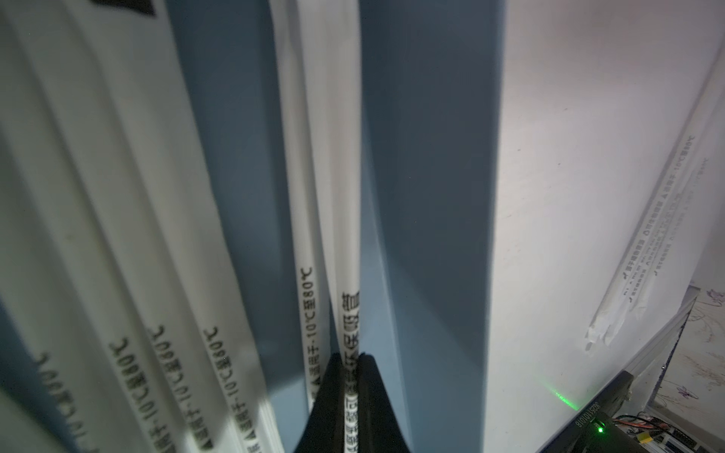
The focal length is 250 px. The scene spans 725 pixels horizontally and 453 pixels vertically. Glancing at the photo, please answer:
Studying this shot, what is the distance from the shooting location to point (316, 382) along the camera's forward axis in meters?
0.097

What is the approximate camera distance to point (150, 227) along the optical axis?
0.062 metres

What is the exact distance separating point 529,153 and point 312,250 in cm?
10.8

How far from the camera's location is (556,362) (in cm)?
21.8

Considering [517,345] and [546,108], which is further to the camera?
[517,345]

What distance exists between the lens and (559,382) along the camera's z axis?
237 mm

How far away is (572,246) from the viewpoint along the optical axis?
0.541 ft

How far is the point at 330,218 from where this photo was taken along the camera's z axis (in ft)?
0.267

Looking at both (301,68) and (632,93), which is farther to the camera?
(632,93)

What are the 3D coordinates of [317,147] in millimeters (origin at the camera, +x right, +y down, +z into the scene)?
(-11, -20, 71)

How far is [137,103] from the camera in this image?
54 mm

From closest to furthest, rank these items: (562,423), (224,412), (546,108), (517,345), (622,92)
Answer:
(224,412)
(546,108)
(622,92)
(517,345)
(562,423)

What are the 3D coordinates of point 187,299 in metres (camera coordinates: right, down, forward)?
(-0.048, 0.020, 0.072)

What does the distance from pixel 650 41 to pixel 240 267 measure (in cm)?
22.0

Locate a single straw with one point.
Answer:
(349, 196)

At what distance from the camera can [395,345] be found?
5.01 inches

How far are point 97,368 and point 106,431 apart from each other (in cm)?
2.0

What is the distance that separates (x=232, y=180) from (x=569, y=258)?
203 mm

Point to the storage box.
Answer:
(431, 196)
